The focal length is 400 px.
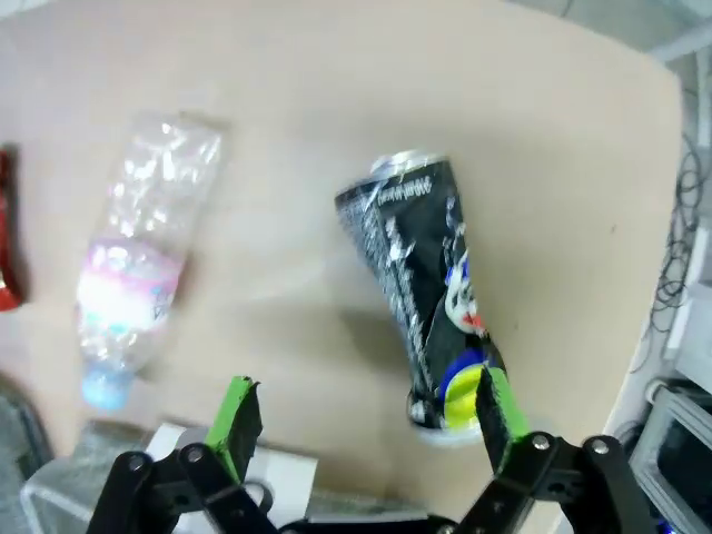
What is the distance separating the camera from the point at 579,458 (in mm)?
86

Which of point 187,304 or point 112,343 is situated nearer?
point 112,343

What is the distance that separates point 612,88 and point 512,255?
124 mm

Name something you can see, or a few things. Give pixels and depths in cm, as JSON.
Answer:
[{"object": "black can", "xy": [423, 302], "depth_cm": 17.1}]

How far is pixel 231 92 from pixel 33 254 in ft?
0.635

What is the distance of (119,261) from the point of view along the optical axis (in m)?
0.177

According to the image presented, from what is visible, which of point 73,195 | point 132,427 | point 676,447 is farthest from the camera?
point 676,447

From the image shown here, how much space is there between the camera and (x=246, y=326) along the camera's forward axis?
0.232 m

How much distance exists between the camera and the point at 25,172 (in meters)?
0.223

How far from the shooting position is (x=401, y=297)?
0.564ft

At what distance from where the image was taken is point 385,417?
0.778 feet

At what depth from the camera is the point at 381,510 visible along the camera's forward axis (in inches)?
9.36

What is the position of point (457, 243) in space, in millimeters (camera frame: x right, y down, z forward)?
(43, -13, 170)

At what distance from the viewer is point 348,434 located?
0.241m

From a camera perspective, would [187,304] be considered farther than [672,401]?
No

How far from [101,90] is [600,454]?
1.015ft

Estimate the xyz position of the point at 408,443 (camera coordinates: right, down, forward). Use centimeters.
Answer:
(3.3, 10.7, 24.0)

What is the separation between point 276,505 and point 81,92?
0.293 meters
